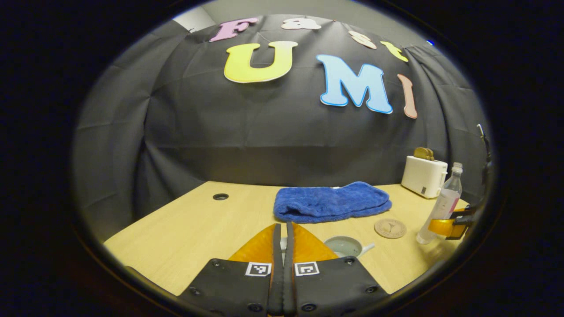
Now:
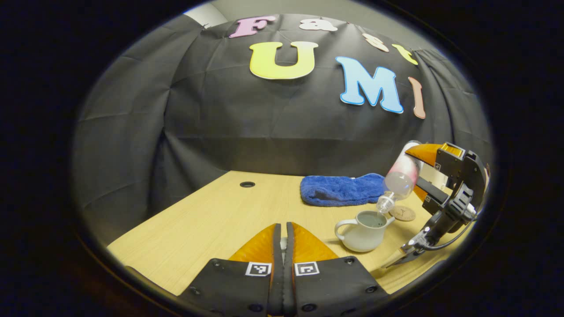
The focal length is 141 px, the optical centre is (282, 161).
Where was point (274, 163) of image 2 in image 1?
[250, 172]
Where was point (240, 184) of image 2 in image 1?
[214, 196]
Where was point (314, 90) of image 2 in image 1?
[293, 93]
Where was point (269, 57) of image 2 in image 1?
[244, 59]
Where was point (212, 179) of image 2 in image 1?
[187, 191]
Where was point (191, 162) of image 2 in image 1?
[170, 172]
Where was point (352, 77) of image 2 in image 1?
[334, 76]
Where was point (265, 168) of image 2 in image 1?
[242, 178]
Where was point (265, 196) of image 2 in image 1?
[237, 210]
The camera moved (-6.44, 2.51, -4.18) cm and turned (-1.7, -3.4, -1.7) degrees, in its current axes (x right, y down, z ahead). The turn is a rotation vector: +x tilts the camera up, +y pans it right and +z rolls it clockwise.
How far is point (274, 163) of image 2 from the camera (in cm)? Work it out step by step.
Match in image 1: (250, 172)
Lens distortion: small
Without the rotation = (250, 172) rotated by (1.7, 3.4, 1.7) degrees = (258, 167)
Shift in x = 258 - 274 = -16 px
Pixels from centre = 258 - 282 = -24 px
Depth = (focal length * move right - pixels from centre * move ahead) / shift = (141 * (-6.44) - (-24) * (-4.18)) / (-16) = (-908.04 - 100.32) / (-16) = -1008.36 / (-16) = 63.0 cm
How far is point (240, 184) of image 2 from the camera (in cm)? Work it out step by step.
Match in image 1: (214, 196)
Lens distortion: too large to triangulate
Depth ≈ 50.8 cm
